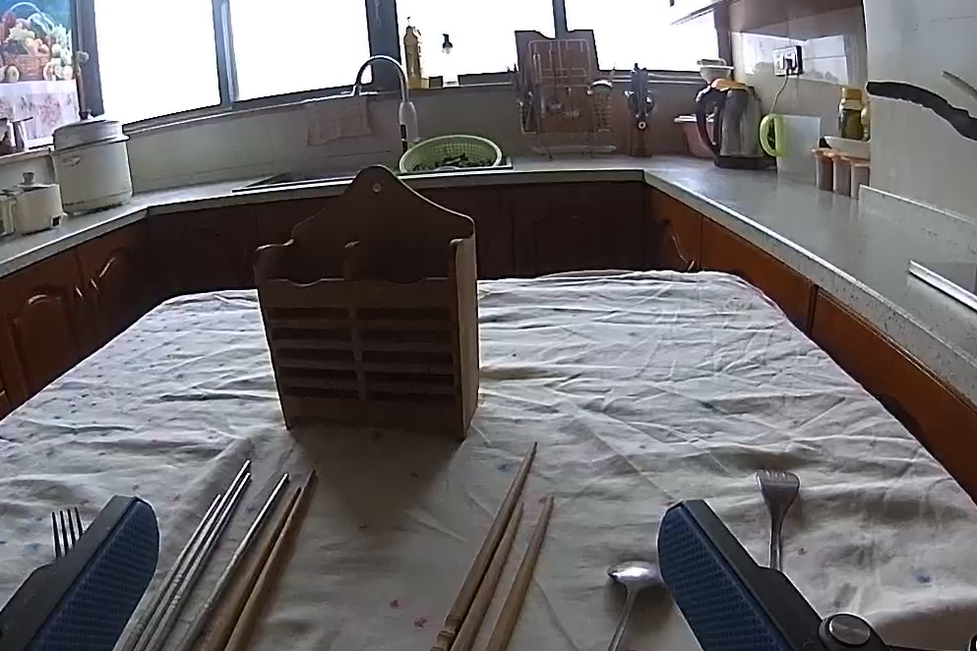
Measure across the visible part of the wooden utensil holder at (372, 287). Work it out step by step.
Real size ≈ 19.2 cm
Edge pixels: (366, 168), (366, 426)
Size in the image = 426 - 168 = 258 px
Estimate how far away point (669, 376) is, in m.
0.472
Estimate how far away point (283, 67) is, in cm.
223.9
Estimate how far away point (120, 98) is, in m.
2.359
